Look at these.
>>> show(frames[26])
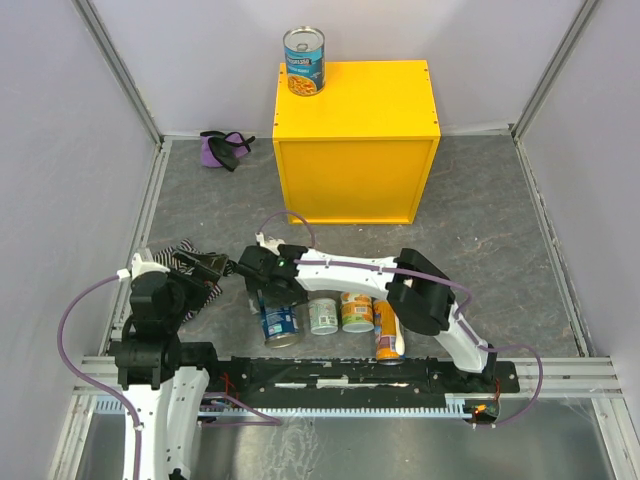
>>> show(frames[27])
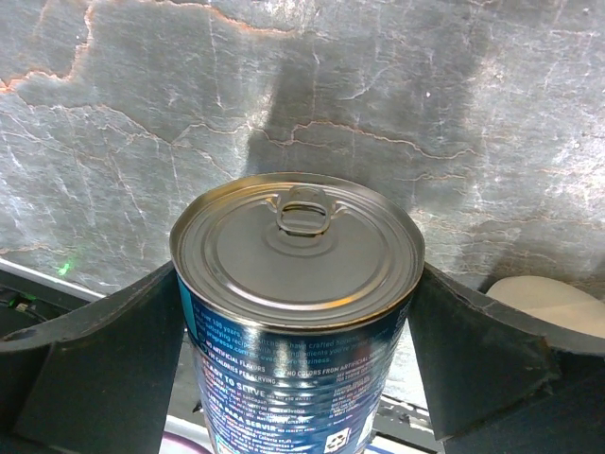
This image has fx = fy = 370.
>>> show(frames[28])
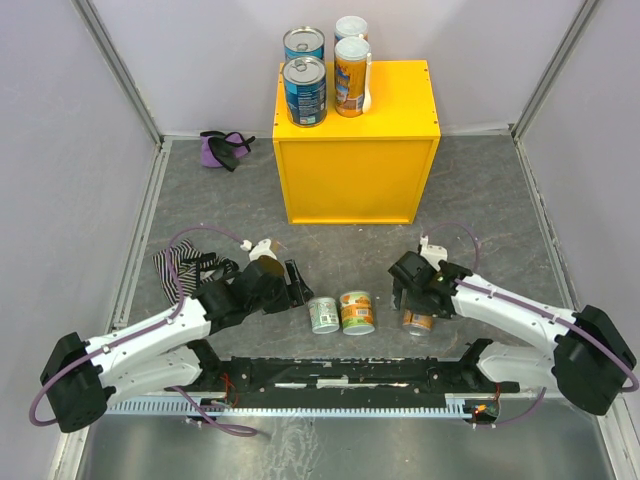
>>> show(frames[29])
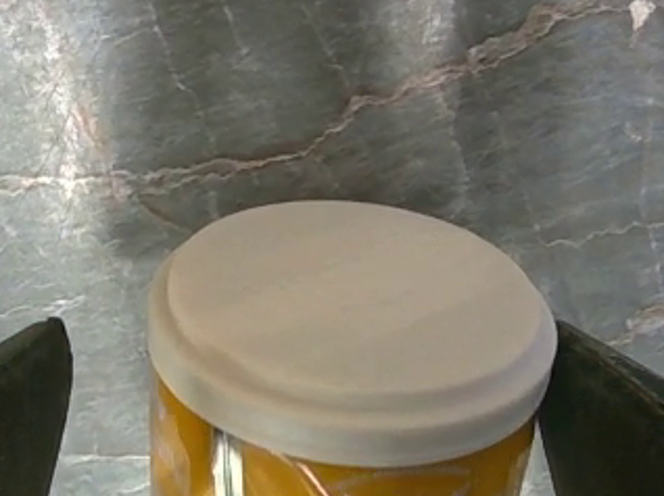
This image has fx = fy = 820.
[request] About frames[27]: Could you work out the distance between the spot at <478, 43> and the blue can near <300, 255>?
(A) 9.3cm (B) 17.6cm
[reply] (A)
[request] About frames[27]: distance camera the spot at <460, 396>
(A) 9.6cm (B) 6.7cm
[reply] (A)
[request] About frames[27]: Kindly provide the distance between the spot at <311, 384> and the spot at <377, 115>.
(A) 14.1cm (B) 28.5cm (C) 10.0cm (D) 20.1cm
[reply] (C)
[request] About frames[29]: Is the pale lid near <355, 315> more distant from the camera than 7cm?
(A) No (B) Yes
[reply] (B)
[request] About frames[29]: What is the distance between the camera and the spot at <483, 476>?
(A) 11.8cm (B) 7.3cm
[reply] (A)
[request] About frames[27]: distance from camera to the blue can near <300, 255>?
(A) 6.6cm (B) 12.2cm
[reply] (B)
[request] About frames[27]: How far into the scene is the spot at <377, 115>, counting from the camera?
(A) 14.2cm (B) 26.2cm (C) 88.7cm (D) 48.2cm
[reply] (A)
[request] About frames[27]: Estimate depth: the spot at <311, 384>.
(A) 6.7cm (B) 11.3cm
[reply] (B)
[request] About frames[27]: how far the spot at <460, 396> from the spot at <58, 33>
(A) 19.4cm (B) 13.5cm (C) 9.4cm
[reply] (A)
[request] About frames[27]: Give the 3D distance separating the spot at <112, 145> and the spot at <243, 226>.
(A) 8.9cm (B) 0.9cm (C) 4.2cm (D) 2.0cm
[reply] (A)
